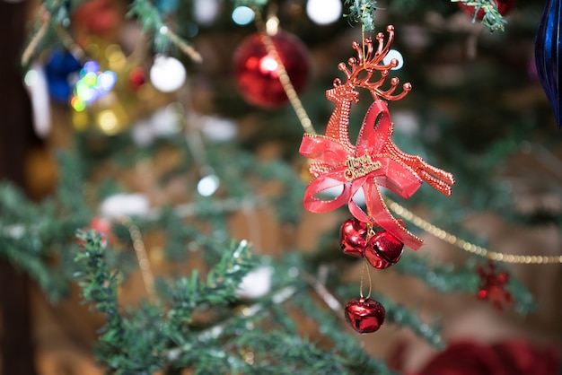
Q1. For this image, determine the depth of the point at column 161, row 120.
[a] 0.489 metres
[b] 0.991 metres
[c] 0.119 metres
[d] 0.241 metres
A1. [b]

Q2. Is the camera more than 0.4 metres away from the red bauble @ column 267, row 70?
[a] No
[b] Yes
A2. [b]

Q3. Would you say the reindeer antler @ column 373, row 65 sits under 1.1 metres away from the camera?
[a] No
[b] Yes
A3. [b]

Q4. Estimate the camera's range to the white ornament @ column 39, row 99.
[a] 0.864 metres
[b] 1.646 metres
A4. [a]

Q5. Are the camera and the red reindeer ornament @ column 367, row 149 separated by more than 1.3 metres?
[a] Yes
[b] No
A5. [b]

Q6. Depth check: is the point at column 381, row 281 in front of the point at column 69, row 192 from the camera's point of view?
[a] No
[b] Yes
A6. [a]

